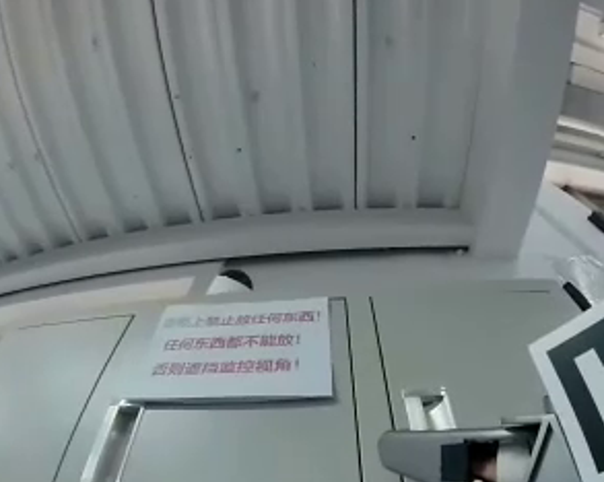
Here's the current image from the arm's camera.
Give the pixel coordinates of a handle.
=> (425,412)
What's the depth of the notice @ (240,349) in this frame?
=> 31.7 centimeters
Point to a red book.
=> not in the image
